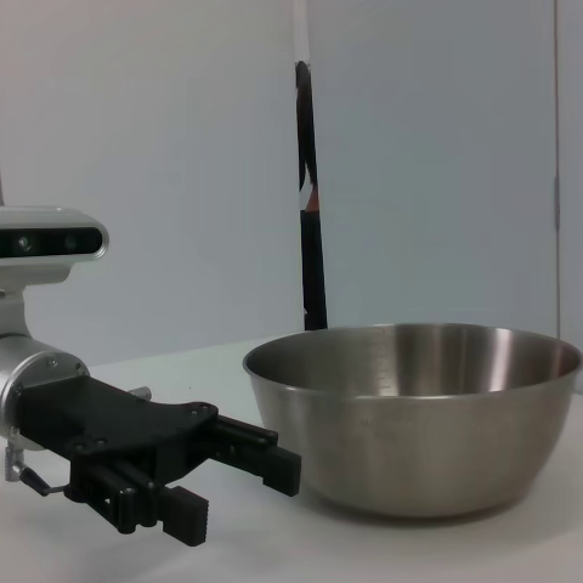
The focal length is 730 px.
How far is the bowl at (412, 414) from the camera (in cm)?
44.1
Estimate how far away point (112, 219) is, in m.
0.911
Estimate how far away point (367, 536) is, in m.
0.441
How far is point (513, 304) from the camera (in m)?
0.750
